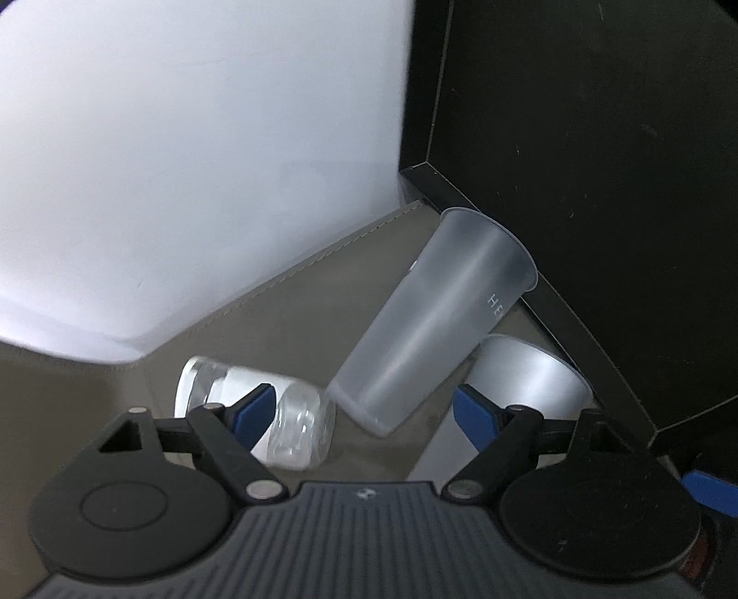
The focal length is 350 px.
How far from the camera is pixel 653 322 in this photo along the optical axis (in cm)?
17.7

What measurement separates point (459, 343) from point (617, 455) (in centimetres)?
16.6

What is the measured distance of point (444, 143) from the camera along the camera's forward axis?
287 mm

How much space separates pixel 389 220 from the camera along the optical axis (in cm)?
33.8

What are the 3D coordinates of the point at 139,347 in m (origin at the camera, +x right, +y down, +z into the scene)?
(-0.238, 0.041, 0.301)

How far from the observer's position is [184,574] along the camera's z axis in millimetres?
34

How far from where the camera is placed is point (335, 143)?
10.03 inches

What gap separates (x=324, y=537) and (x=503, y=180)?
27.3 cm

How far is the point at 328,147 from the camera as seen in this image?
254mm

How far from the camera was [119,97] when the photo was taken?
0.435 feet

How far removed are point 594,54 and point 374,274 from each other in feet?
0.82

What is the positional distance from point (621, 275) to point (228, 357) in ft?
1.04

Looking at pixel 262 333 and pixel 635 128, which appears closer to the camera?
pixel 635 128

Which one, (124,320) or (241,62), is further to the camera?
(124,320)

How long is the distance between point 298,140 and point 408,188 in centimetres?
14.1

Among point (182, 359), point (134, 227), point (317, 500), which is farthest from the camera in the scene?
point (182, 359)

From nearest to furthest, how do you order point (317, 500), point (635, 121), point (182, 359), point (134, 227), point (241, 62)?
1. point (317, 500)
2. point (635, 121)
3. point (241, 62)
4. point (134, 227)
5. point (182, 359)

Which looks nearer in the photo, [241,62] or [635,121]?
[635,121]

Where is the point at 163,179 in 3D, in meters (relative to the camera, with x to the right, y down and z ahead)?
(-0.142, -0.089, 0.197)

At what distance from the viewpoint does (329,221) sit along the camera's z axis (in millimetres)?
323

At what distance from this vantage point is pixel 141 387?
0.28m

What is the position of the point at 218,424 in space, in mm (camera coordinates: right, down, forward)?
(-41, 32, 85)

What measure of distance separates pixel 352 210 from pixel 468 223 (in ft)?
0.43
